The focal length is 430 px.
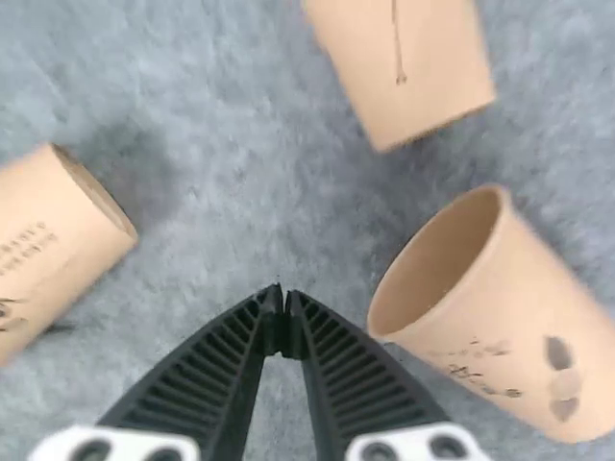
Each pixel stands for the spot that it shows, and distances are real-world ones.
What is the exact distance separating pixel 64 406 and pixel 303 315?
157 millimetres

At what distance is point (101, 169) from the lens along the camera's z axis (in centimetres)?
21.2

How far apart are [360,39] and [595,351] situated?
139 mm

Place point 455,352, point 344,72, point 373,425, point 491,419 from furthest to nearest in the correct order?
point 491,419
point 344,72
point 455,352
point 373,425

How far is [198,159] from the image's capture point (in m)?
0.213

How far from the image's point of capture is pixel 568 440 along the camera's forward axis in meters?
0.165

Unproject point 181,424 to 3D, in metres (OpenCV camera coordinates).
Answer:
(-0.025, 0.036, 0.081)

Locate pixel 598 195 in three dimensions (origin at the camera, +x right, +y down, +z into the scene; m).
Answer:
(0.137, -0.017, 0.212)

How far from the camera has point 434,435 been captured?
7.6 centimetres

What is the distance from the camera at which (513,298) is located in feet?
0.458

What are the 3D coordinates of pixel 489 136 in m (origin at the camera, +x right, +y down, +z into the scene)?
(0.084, -0.046, 0.213)

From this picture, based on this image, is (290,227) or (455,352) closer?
(455,352)

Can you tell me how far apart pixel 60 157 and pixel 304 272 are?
113 mm

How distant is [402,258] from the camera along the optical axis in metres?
0.206

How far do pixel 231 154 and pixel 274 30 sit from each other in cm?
6.5

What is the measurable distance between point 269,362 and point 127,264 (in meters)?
0.083

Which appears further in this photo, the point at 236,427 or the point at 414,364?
the point at 414,364

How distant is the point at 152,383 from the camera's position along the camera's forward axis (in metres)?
0.089

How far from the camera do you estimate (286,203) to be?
21.1 centimetres

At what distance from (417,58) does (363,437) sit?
12.9 cm

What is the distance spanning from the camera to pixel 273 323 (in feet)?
0.393

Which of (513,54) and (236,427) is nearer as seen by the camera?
(236,427)

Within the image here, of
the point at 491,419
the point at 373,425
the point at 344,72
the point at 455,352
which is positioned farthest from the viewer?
the point at 491,419
